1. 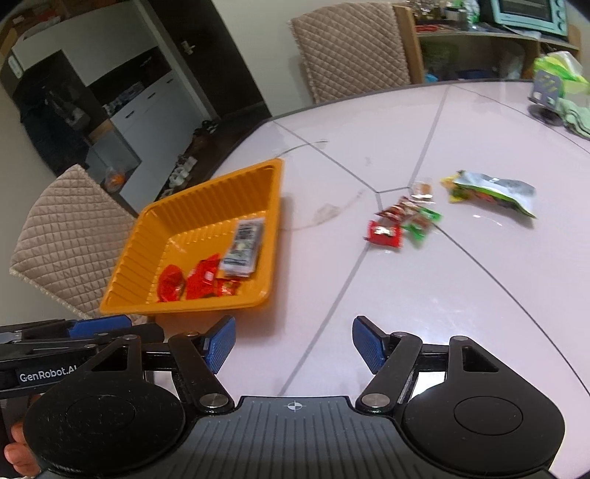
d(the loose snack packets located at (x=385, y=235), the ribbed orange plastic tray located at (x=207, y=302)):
20 centimetres
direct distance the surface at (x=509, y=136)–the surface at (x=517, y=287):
29 centimetres
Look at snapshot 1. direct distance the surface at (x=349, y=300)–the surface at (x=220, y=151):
246 centimetres
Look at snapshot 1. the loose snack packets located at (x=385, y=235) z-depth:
29 centimetres
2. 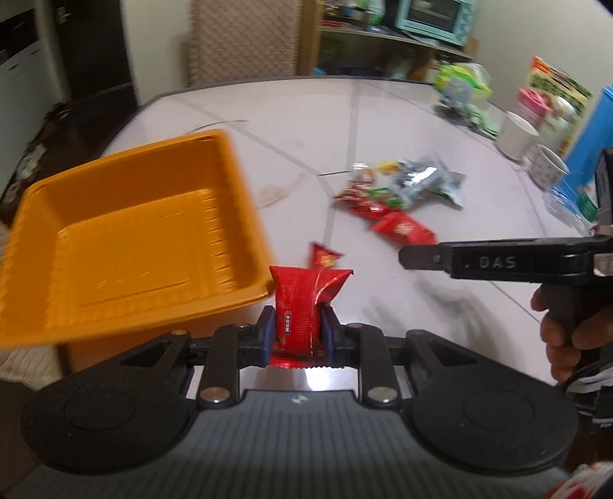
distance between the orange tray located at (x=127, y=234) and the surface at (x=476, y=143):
65 centimetres
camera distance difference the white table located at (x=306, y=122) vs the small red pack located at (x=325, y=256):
18 centimetres
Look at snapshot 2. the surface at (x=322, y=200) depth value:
34 centimetres
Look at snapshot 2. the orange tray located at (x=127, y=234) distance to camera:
28 centimetres
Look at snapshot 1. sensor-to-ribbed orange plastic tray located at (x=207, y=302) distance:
25 centimetres
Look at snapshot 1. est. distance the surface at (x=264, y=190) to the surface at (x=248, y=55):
119 centimetres
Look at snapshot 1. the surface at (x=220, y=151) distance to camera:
239 centimetres
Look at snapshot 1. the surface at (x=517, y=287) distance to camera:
21 centimetres
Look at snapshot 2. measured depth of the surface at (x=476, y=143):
50 centimetres
